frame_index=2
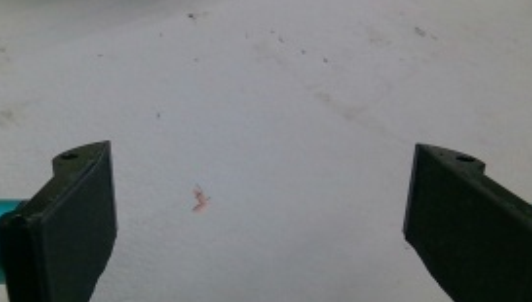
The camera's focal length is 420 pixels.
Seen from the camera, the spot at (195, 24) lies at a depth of 262mm.
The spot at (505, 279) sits 75mm from the camera.
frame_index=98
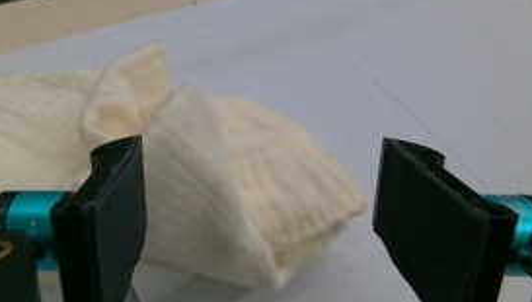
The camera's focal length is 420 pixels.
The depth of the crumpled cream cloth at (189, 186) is 148mm.
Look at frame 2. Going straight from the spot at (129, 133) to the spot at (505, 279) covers 166mm.
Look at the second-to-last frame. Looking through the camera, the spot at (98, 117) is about 203mm away.
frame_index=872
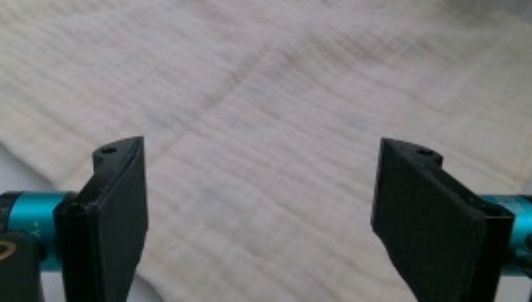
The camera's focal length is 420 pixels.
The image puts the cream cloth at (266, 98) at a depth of 220mm.
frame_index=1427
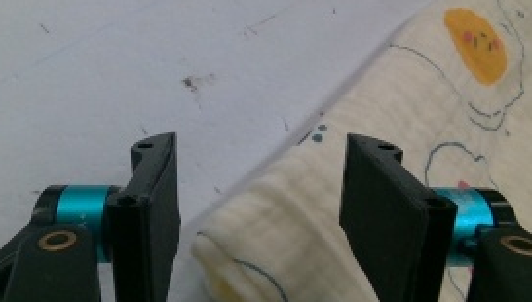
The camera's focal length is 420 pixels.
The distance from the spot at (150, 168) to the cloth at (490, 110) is 152mm.
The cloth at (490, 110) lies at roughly 182mm from the camera.
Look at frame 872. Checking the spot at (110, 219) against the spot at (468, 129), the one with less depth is the spot at (110, 219).
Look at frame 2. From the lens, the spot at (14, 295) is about 67mm away.
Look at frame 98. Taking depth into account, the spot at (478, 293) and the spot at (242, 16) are 287mm apart.
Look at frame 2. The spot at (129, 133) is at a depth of 199mm.
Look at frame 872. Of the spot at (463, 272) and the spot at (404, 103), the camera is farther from the spot at (404, 103).
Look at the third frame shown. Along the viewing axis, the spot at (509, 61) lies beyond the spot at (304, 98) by 53mm.
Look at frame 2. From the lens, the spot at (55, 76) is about 218mm away.
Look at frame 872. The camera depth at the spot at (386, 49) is 265mm.
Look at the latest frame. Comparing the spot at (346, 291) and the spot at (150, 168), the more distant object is the spot at (346, 291).
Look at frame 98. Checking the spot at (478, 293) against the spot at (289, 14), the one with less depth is the spot at (478, 293).
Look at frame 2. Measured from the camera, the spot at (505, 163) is 219mm away.
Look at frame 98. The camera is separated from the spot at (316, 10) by 349mm.
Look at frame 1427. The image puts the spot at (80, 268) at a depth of 60mm.
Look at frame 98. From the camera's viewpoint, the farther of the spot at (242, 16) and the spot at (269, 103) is the spot at (242, 16).
